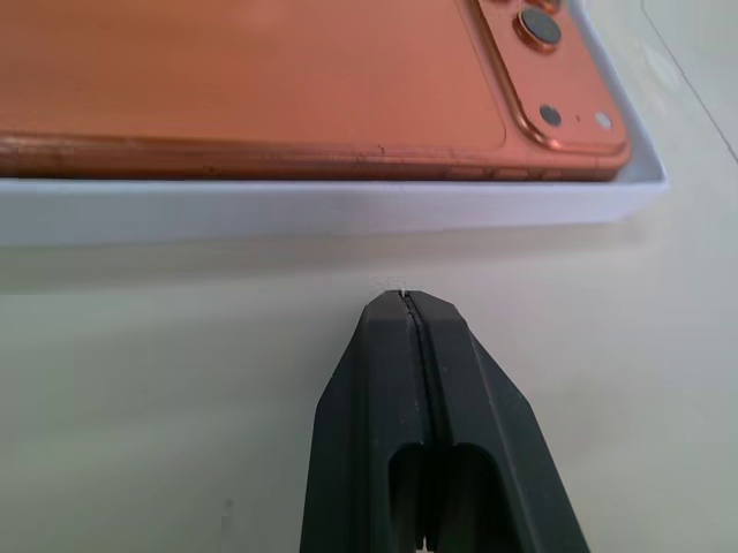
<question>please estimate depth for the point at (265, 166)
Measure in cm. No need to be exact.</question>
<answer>That's 9 centimeters.</answer>
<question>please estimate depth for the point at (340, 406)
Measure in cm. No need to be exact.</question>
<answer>That's 6 centimeters.</answer>
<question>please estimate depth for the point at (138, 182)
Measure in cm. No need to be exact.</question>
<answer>That's 8 centimeters.</answer>
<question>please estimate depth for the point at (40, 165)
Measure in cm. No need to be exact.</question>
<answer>That's 7 centimeters.</answer>
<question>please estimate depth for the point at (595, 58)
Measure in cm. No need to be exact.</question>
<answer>That's 15 centimeters.</answer>
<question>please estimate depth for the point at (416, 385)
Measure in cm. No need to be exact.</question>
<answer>That's 6 centimeters.</answer>
